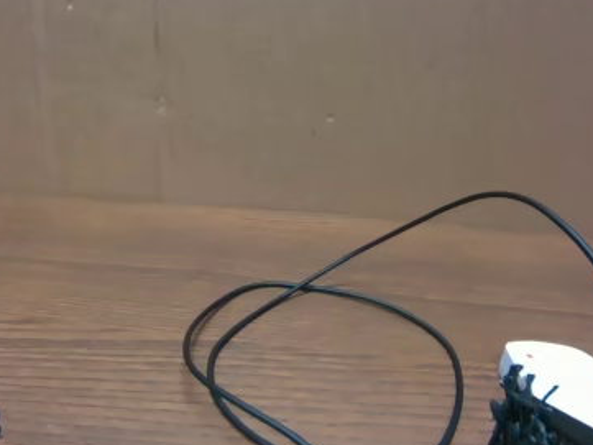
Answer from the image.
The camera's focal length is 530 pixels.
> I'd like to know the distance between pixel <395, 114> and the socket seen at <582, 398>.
36.5 cm.
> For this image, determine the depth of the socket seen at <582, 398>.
30.3 cm.
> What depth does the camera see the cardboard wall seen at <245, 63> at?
57.9 cm.
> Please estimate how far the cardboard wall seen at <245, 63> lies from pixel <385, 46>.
14.8 cm.
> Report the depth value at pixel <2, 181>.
64.3 cm.
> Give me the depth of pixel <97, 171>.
63.4 cm.
